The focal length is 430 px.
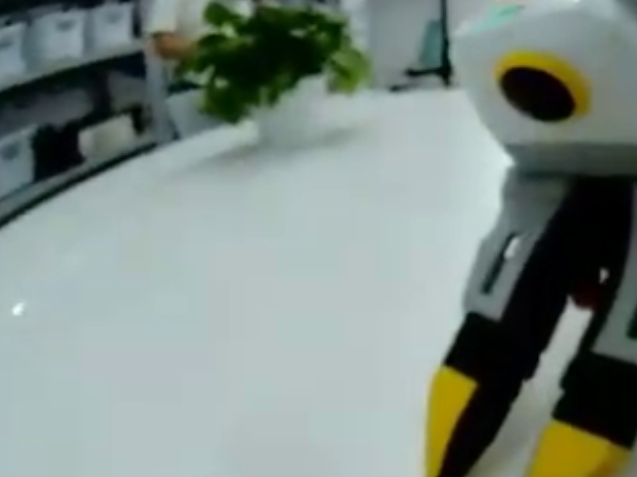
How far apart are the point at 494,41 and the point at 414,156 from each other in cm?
52.6

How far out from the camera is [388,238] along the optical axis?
0.355 meters

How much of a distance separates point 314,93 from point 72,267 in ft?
1.647

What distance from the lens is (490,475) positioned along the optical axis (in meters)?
0.137

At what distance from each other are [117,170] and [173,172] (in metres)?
0.324

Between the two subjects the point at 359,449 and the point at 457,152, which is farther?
the point at 457,152

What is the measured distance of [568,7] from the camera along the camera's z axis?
0.083 meters

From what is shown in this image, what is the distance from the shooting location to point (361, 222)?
39.6cm

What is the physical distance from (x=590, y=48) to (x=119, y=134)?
2588 mm

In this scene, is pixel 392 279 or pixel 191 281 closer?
pixel 392 279

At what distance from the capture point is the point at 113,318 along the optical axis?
0.310m

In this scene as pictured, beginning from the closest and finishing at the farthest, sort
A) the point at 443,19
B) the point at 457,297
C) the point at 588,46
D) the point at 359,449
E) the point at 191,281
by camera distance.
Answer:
the point at 588,46, the point at 359,449, the point at 457,297, the point at 191,281, the point at 443,19

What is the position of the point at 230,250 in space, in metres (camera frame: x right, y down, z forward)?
(-0.079, 0.009, 0.385)

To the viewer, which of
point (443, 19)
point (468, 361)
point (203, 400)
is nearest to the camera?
point (468, 361)

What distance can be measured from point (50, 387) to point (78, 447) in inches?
2.97

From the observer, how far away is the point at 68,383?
242mm

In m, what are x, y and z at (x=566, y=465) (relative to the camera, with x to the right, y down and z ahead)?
(0.065, 0.060, 0.091)

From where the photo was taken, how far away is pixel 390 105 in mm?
1284

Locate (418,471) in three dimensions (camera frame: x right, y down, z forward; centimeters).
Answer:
(3.6, 8.9, 14.6)

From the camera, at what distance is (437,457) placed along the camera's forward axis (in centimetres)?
13.0

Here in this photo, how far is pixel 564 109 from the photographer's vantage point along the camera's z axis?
0.340 feet

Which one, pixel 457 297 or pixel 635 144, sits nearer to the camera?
pixel 635 144

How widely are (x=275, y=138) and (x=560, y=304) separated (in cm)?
71.7
